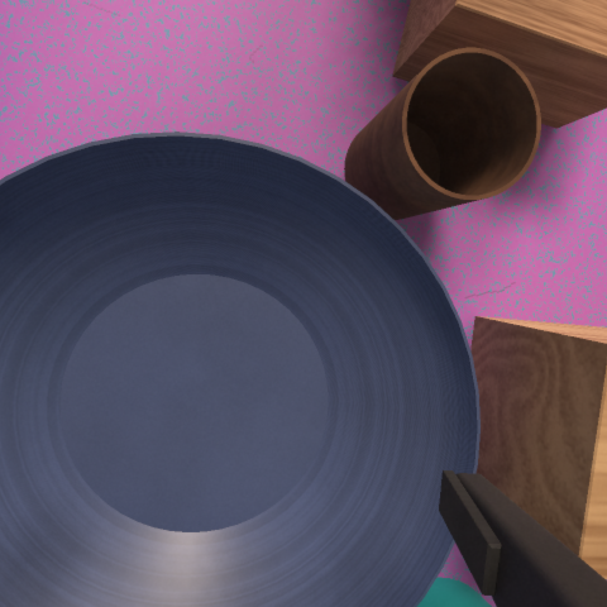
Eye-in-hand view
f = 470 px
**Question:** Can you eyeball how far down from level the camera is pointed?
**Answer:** 79 deg

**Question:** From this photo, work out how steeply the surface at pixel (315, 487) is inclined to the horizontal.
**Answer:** 35 deg

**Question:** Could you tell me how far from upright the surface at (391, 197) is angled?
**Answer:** 0 deg

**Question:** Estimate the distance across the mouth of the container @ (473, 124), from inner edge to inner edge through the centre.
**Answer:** 4 centimeters

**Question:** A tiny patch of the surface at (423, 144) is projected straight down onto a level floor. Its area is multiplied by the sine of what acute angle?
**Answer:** 90 deg

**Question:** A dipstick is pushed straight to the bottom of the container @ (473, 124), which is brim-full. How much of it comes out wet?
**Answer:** 6 centimeters

